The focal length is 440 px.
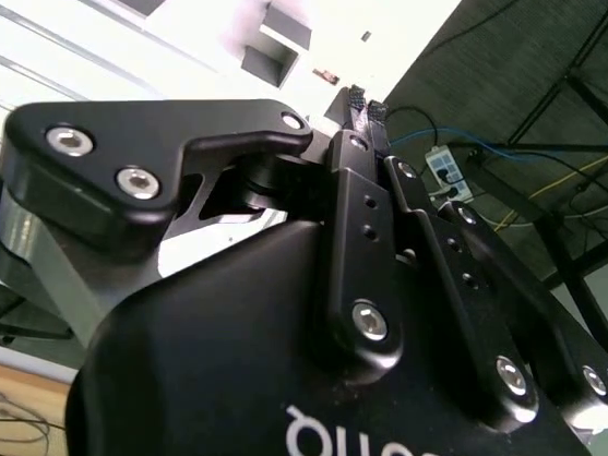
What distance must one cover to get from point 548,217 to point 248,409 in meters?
1.59

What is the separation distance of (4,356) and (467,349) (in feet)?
3.73

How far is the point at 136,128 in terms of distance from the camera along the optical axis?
3.40 inches

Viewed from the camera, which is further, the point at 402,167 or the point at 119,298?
the point at 402,167

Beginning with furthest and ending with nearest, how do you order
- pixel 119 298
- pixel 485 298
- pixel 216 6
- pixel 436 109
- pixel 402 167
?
pixel 436 109
pixel 216 6
pixel 402 167
pixel 485 298
pixel 119 298

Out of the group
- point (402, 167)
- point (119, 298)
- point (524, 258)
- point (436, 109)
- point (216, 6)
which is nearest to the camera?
point (119, 298)

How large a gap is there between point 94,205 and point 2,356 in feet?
3.65

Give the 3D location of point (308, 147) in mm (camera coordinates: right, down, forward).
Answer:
(1, -23, 121)

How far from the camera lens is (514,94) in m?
1.18

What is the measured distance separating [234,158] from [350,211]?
35 millimetres

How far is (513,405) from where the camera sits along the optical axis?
7.2 centimetres

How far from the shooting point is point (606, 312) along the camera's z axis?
43.24 inches

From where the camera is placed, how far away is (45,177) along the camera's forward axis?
2.79 inches

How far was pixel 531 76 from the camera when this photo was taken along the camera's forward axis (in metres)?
1.14

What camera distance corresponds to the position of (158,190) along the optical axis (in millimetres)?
78

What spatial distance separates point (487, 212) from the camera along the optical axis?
1.45m

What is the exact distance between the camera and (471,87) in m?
1.17

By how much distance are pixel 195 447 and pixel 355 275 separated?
0.04 m

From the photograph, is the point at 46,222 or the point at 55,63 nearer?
the point at 46,222

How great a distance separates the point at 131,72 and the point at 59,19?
0.190 feet

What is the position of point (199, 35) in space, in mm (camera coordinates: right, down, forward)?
(-74, -137, 304)

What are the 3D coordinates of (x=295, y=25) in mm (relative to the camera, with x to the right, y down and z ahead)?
(-6, -135, 283)
